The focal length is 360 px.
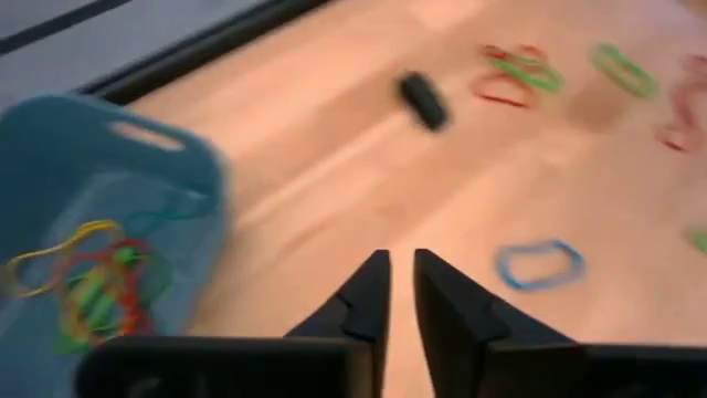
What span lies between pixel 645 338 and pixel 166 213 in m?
0.389

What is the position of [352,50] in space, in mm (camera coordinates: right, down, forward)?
(-4, -153, 357)

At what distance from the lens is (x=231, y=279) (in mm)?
265

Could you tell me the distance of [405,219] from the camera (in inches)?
11.70

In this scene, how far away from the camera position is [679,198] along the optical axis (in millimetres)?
334

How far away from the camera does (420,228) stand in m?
0.296

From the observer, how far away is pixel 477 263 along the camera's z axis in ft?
0.950

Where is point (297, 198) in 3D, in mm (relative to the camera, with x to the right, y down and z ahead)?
(-48, -4, 294)

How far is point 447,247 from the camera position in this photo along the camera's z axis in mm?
292

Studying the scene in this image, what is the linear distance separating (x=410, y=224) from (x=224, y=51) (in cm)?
23.7

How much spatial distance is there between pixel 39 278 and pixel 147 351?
292mm

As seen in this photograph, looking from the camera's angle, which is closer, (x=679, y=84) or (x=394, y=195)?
(x=394, y=195)

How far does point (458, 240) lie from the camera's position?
0.295 meters

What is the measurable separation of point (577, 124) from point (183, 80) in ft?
1.245

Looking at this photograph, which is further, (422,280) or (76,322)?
(76,322)

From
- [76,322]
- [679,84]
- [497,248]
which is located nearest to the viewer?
[76,322]

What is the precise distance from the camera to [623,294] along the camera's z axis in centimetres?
29.3

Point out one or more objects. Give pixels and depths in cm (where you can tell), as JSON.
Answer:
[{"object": "small black block", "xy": [421, 100], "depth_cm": 32.3}, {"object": "blue band", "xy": [539, 265]}]
